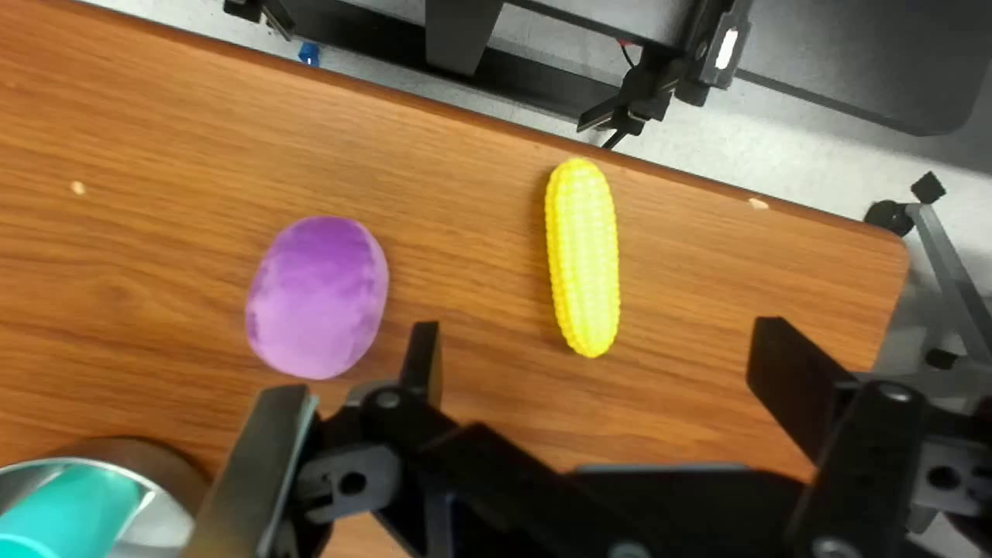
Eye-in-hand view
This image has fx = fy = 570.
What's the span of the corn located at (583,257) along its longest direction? 9.9 cm
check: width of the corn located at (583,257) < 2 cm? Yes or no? no
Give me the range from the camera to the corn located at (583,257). 27.0 cm
